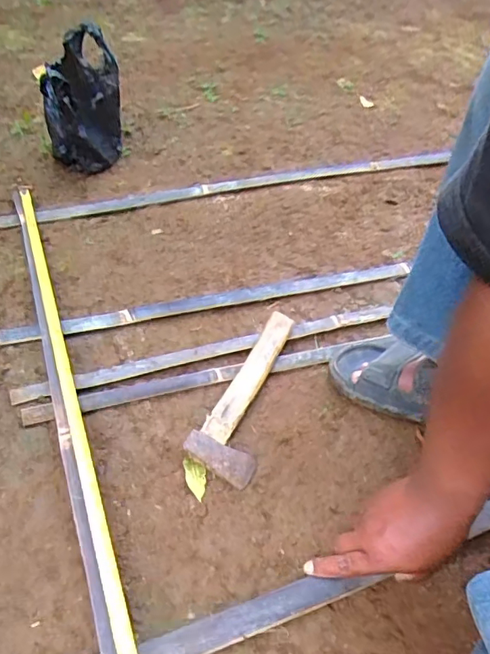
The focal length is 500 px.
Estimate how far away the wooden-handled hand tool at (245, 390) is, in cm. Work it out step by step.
Edges: (292, 319), (196, 461)
Physical size across the view ≈ 22.9 cm
Size in pixels = √((292 − 196)² + (461 − 319)²) = 171 px
Distance from the camera = focal length × physical size / size in pixels = 500 × 22.9 / 171 = 67.0 cm
